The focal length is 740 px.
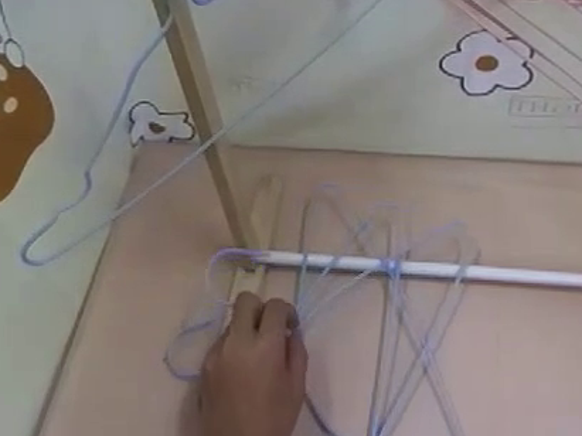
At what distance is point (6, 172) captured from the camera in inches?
24.27

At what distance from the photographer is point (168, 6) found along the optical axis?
1.546ft

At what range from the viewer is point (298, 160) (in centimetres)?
84.1

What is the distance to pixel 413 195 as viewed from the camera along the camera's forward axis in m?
0.807

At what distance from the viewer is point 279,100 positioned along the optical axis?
2.524 ft

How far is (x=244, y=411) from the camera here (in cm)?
55.9

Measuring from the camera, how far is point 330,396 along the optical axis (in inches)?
27.31

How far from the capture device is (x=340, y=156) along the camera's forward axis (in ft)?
2.752

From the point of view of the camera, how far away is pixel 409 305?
733 mm
